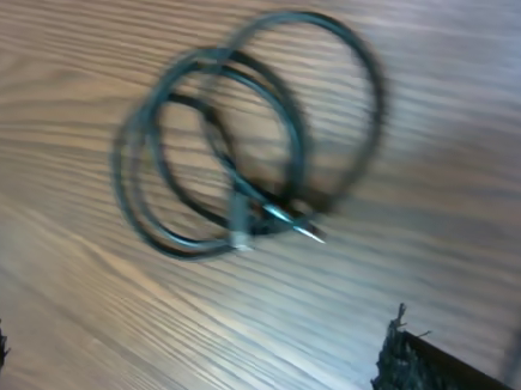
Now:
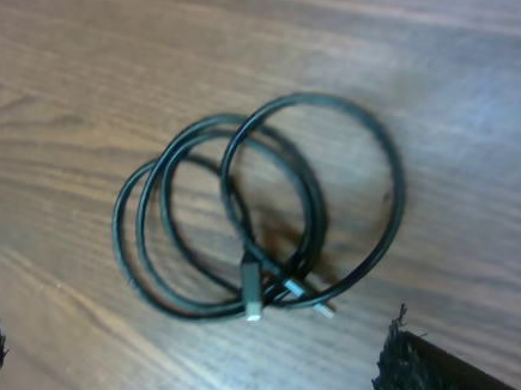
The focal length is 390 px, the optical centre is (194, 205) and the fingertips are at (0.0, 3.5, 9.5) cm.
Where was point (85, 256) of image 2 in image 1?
[92, 206]
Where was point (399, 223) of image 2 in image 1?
[380, 137]
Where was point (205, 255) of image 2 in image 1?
[197, 192]
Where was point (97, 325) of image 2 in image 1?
[109, 271]
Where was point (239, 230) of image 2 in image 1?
[222, 162]
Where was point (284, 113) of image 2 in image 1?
[261, 37]
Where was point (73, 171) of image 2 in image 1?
[72, 125]
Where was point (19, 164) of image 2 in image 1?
[25, 124]
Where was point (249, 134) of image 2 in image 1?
[229, 65]
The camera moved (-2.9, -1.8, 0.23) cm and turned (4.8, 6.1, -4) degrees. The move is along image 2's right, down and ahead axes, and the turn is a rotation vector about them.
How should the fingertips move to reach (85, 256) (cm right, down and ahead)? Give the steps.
In image 1: (92, 206)
Lens distortion: small
With the camera's turn undone = (92, 206) rotated by (-4.8, -6.1, 4) degrees = (45, 230)
Shift in x = 45 − 85 = -40 px
Pixels from centre = 45 − 194 = -149 px
Depth = (focal length × move right − pixels from centre × move ahead) / shift = (390 × (-2.9) − (-149) × 0.23) / (-40) = (-1131 − (-34.27)) / (-40) = -1096.73 / (-40) = 27.4 cm
Right of the camera = (x − centre x) × depth / focal length = (85 − 194) × 27.4 / 390 = -7.7 cm
Down from the camera = (y − centre y) × depth / focal length = (256 − 205) × 27.4 / 390 = 3.6 cm
Offset = (right, down, depth) − fingertips = (-7.7, 3.6, 27.4) − (0.0, 3.5, 9.5) = (-7.7, 0.1, 17.9) cm
Between the fingers? no
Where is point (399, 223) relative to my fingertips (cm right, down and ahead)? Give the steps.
In image 1: (380, 137)
Lens distortion: small
With the camera's turn undone = (380, 137) rotated by (-4.8, -6.1, 4) degrees = (333, 183)
Shift in x = 333 − 399 = -66 px
Pixels from centre = 333 − 194 = 139 px
Depth = (focal length × move right − pixels from centre × move ahead) / shift = (390 × (-2.9) − 139 × 0.23) / (-66) = (-1131 − 31.97) / (-66) = -1162.97 / (-66) = 17.6 cm
Right of the camera = (x − centre x) × depth / focal length = (399 − 194) × 17.6 / 390 = 9.3 cm
Down from the camera = (y − centre y) × depth / focal length = (223 − 205) × 17.6 / 390 = 0.8 cm
Offset = (right, down, depth) − fingertips = (9.3, 0.8, 17.6) − (0.0, 3.5, 9.5) = (9.3, -2.7, 8.1) cm
Between the fingers? no
